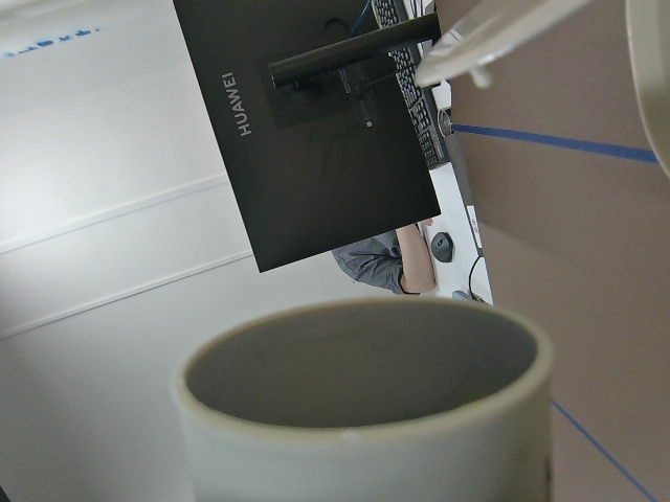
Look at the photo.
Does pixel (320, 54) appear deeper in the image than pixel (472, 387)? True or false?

true

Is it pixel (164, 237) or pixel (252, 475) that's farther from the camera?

Pixel (164, 237) is the farther one.

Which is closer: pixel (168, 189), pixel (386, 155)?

Pixel (386, 155) is closer to the camera.

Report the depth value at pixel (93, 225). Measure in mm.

Depth: 2488 millimeters.

